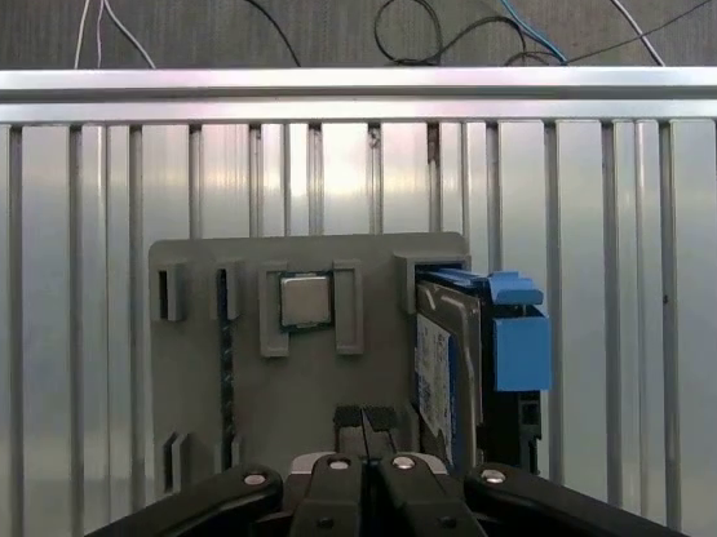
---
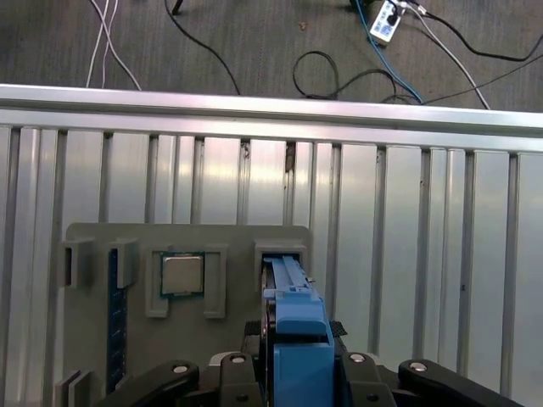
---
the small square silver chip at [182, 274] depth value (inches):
11
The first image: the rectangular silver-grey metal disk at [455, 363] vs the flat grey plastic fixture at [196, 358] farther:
flat grey plastic fixture
